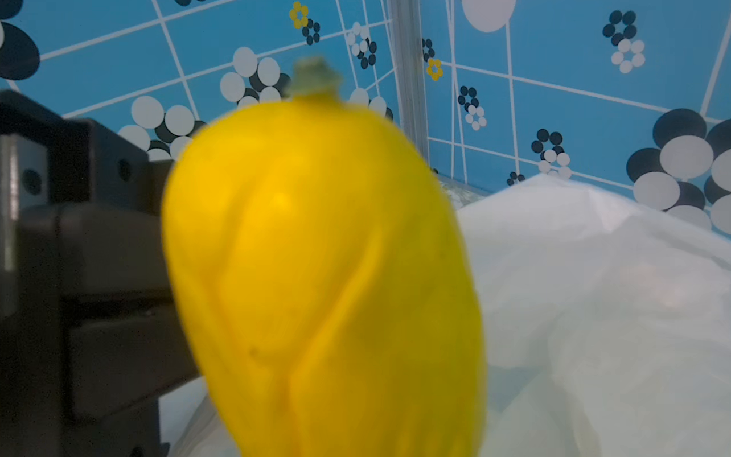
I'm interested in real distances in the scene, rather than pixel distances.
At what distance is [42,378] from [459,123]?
722mm

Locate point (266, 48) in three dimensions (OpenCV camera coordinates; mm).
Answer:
(-135, -233, 548)

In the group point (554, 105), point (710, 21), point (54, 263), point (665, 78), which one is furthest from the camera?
point (554, 105)

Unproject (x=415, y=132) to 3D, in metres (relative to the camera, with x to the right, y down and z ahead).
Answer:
(0.106, -0.183, 0.790)

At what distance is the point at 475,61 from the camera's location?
64.1cm

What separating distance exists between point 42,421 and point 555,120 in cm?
65.1

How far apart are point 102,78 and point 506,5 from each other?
529 millimetres

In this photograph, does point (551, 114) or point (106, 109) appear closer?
point (106, 109)

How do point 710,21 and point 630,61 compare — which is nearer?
point 710,21

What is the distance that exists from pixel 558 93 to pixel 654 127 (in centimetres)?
13.2

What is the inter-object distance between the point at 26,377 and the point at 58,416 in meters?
0.010

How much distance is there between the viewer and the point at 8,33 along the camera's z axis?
37.6 cm

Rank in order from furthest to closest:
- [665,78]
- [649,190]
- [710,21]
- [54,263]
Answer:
[649,190] → [665,78] → [710,21] → [54,263]

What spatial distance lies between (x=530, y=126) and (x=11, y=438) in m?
0.669

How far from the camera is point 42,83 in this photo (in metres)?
0.402

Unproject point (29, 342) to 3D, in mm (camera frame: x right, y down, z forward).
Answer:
(-70, 22, 80)

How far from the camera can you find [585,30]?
1.653ft

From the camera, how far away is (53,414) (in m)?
0.078

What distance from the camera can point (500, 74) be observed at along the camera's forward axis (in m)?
0.619

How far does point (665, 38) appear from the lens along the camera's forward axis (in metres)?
0.445

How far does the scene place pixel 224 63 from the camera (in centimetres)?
51.7

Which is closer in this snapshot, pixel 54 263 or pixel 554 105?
pixel 54 263

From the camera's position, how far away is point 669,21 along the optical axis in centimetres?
43.5
